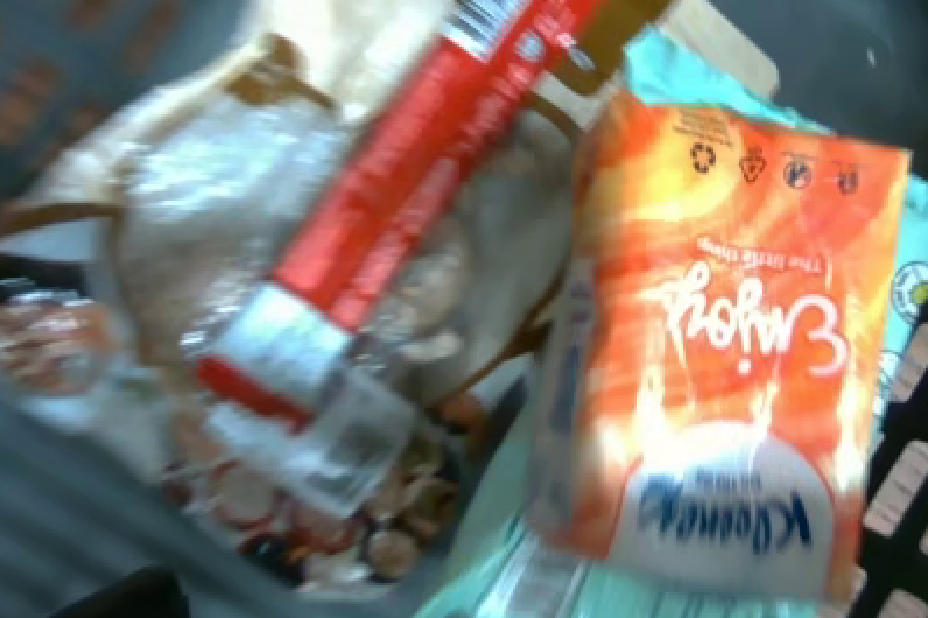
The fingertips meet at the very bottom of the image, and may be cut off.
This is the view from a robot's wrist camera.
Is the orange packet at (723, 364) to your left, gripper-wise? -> no
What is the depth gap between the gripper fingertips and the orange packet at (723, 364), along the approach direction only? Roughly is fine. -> About 3 centimetres.
